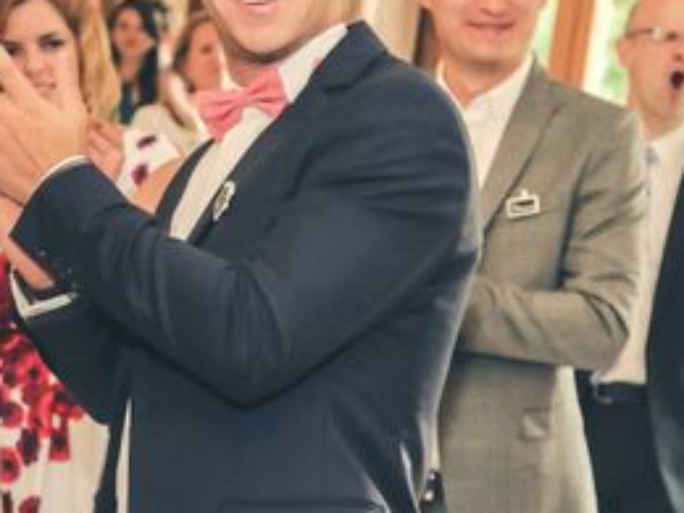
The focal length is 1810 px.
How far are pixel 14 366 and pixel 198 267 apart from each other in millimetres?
1584

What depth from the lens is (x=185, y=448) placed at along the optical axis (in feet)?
5.40

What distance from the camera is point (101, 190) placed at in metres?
1.63

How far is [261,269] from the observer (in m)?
1.57

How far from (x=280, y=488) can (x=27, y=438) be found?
1.47m

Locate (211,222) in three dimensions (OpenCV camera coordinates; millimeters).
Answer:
(-124, -32, 1741)

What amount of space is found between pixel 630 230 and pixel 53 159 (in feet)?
5.02

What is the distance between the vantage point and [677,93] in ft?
12.7

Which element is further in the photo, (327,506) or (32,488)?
(32,488)

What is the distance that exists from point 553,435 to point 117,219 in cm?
146

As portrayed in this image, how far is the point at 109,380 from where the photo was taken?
1864mm

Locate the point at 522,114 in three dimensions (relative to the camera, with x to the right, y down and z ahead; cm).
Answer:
(30, -24, 303)

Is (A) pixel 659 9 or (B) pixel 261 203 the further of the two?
(A) pixel 659 9

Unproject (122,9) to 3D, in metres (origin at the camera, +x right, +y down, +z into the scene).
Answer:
(-0.87, -0.98, 7.25)

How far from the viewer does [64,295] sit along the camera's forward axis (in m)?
1.81

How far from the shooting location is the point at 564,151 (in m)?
3.00

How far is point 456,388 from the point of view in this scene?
290 centimetres

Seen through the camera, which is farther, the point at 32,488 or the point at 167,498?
the point at 32,488

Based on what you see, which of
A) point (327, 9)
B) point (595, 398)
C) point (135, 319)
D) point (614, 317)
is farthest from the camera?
point (595, 398)

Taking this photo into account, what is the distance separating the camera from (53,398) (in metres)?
3.04

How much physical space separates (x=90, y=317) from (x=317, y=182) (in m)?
0.32

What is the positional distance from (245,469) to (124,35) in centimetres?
570

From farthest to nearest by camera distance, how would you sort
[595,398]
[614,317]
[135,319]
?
[595,398]
[614,317]
[135,319]
